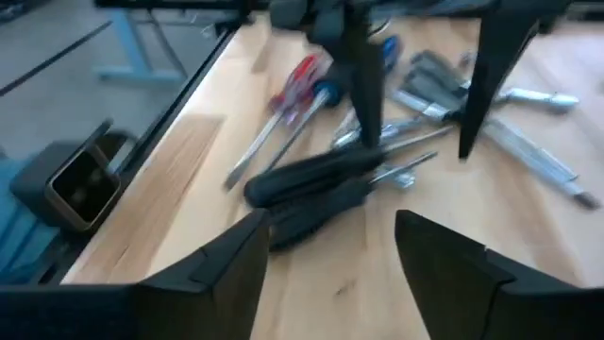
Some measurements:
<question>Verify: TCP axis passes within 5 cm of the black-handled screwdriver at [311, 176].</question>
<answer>Yes</answer>
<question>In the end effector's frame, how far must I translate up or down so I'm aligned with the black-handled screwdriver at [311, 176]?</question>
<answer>Down by 2.3 cm</answer>
